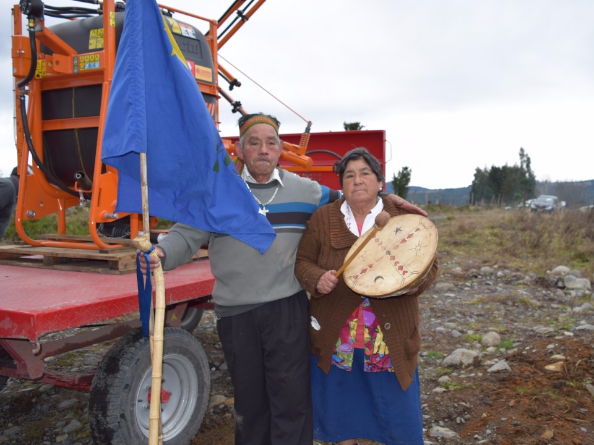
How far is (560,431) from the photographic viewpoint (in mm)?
3238

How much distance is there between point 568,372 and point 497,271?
484 cm

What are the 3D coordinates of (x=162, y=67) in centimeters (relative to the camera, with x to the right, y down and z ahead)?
(-60, -69, 232)

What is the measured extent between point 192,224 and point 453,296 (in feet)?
18.6

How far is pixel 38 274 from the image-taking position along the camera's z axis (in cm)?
334

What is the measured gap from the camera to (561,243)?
1178 cm

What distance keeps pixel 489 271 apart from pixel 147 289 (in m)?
7.53

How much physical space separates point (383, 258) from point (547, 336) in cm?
349

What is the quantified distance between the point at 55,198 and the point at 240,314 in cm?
236

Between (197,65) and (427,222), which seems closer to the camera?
(427,222)

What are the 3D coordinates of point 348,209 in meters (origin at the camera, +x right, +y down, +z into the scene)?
(0.27, -0.07, 2.68)

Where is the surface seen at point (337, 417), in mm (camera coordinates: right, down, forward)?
(213, 1025, 2736)

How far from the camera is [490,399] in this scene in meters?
3.79

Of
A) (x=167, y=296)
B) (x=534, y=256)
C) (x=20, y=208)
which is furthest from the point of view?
(x=534, y=256)

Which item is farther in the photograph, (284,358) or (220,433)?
(220,433)

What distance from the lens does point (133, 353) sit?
2779 millimetres

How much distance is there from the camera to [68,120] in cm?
387

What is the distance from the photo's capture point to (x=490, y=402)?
375 centimetres

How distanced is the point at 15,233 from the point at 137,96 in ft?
29.7

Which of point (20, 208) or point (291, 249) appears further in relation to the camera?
point (20, 208)

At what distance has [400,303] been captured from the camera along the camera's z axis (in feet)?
8.35

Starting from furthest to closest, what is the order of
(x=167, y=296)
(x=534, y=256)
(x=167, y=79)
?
(x=534, y=256), (x=167, y=296), (x=167, y=79)

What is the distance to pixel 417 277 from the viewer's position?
2.27 metres
